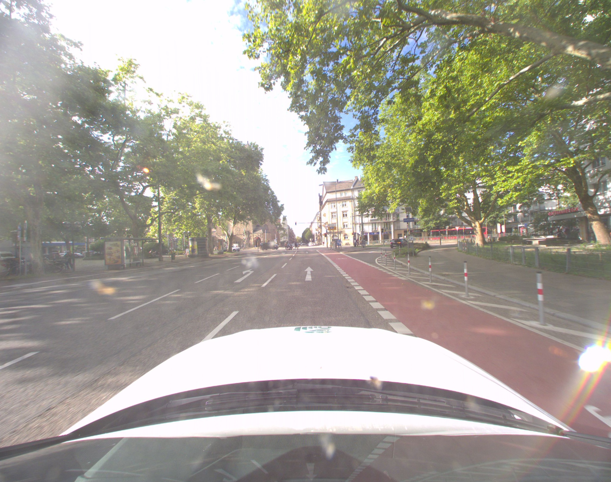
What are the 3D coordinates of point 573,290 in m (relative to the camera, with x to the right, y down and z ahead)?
(6.68, 1.27, 5.78)

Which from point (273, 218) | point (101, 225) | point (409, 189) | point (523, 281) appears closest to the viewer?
point (523, 281)

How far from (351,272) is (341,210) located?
67.8m

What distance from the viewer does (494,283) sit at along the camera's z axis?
23.4 feet

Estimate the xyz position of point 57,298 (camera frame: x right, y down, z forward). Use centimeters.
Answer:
(-825, 190, 748)

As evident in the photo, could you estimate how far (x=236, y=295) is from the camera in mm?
6741

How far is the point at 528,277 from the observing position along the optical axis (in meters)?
7.64

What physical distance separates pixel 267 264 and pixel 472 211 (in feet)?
79.7

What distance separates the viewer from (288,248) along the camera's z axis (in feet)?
157

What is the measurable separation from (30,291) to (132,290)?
4974 millimetres

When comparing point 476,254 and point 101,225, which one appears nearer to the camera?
point 476,254

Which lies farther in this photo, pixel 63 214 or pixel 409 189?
pixel 63 214

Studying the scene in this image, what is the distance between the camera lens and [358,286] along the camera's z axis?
775cm

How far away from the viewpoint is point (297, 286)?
7.86 m

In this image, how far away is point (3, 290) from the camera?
30.7 ft

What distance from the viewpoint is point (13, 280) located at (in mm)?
12732

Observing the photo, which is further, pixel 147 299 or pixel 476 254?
pixel 476 254

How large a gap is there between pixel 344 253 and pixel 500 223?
1874 inches

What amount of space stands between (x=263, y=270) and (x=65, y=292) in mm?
7860

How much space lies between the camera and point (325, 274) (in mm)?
10691

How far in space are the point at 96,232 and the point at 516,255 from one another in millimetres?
80904

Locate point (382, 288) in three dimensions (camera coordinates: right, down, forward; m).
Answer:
(2.33, 1.55, 7.34)

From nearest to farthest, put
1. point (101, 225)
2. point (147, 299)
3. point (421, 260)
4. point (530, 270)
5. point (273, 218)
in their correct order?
1. point (147, 299)
2. point (530, 270)
3. point (421, 260)
4. point (273, 218)
5. point (101, 225)
